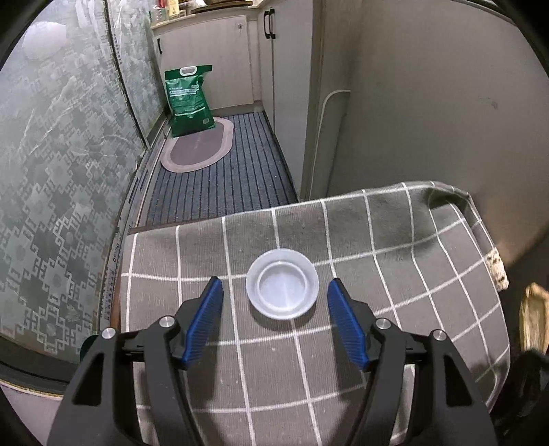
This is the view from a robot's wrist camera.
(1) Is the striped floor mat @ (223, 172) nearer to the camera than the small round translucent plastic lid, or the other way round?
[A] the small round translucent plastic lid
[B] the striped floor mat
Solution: A
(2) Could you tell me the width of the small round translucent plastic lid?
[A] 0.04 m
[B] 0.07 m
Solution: A
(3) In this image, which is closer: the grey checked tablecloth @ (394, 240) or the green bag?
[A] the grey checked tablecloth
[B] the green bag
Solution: A
